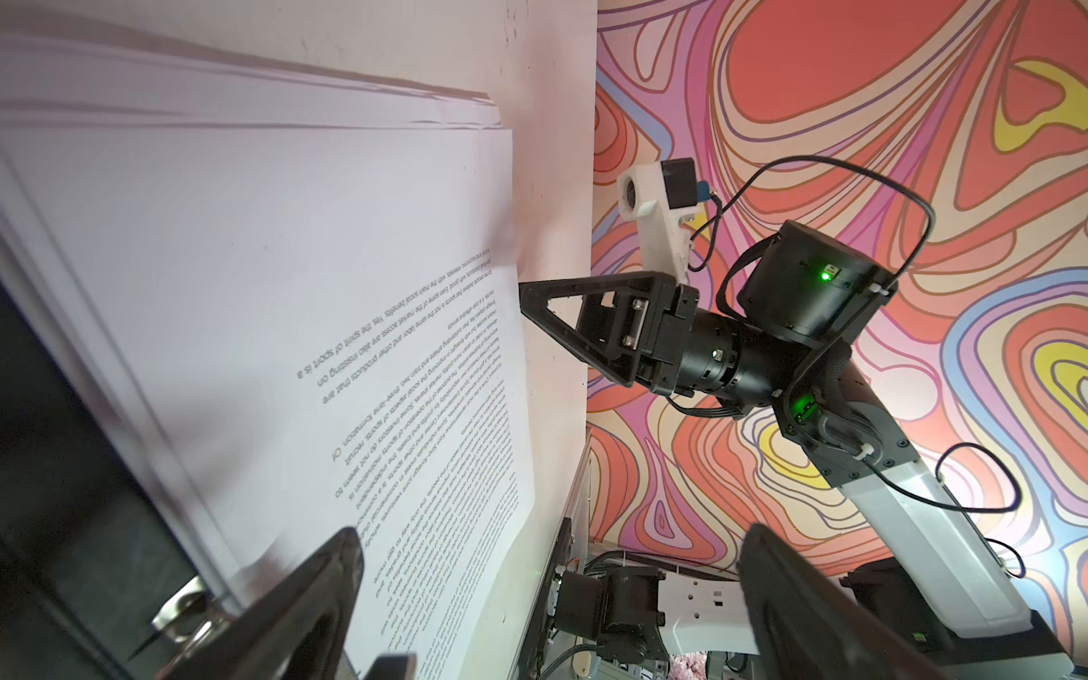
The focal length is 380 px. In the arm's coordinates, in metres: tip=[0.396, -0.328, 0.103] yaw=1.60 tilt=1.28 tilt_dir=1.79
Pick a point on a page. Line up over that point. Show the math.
Page: at (281, 291)
Spot straight below the gripper: (274, 486)
Error right in the picture ≈ 0.013 m
Error up in the picture ≈ 0.055 m
Picture right, in the arm's axes = (cos(yaw), sin(yaw)) = (cos(1.60), sin(1.60)) = (-0.029, 1.000)
Picture up, in the arm's axes = (-sin(yaw), cos(yaw)) = (-1.000, -0.029)
Move = error right · picture right + error up · picture up = 0.013 · (-0.029, 1.000) + 0.055 · (-1.000, -0.029) = (-0.055, 0.011) m
Goal = tip + move = (0.396, -0.328) + (-0.055, 0.011) = (0.341, -0.317) m
Length of the move = √((-0.055)² + 0.011²) = 0.056 m
Lined up before moving (within 0.02 m)? 0.056 ≥ 0.02, so no
